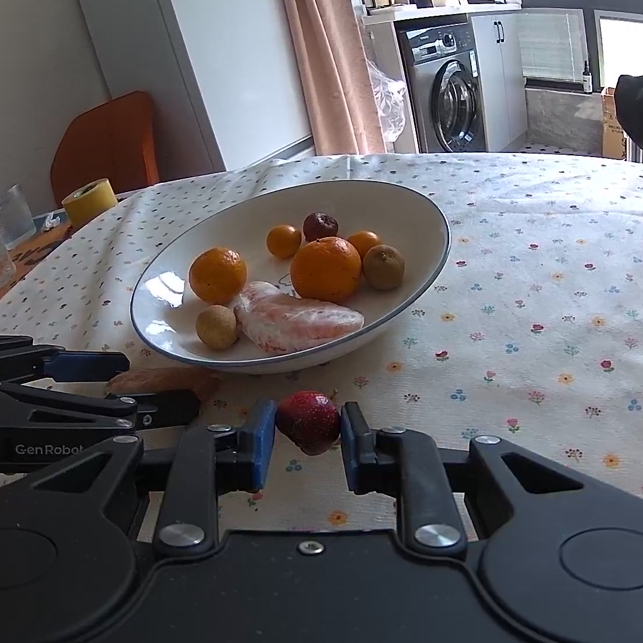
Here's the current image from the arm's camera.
The photo shows the dark red fruit @ [309, 419], relative to the yellow tape roll, on the right.
To place the yellow tape roll at the white plate @ [406, 218], the robot would have to move it horizontally to the right in the image.
To reach the kiwi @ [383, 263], the yellow tape roll would have to move horizontally in the image, toward the right.
Pushing the yellow tape roll to the dark red fruit @ [309, 419] moves it, in depth from the camera, closer
Pushing the dark red fruit @ [309, 419] to the white plate @ [406, 218] moves it, in depth from the camera, farther
Sliding the dark red fruit @ [309, 419] over to the yellow tape roll would move it in the image in this vertical direction: up.
